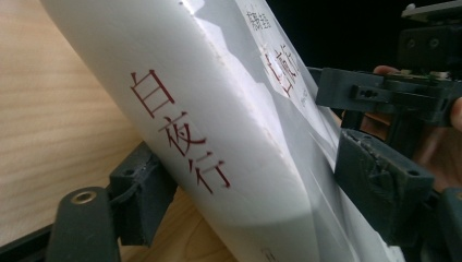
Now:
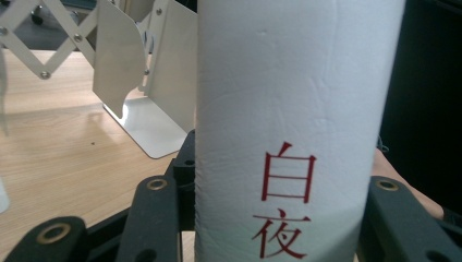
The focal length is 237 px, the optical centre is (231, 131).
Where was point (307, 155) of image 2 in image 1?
moved
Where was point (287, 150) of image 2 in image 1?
moved
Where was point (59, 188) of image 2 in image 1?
out of view
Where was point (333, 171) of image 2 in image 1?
moved
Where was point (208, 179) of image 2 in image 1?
moved
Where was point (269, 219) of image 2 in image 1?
moved
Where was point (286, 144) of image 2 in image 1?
moved
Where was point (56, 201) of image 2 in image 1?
out of view
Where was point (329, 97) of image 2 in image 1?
moved
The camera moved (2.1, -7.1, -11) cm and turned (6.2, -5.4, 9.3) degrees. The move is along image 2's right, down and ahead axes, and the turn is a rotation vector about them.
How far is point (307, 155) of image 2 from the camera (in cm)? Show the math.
In image 1: it moved, so can't triangulate
Depth: about 5.7 cm
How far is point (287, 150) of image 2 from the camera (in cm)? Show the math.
In image 1: it moved, so can't triangulate
Depth: about 5.7 cm
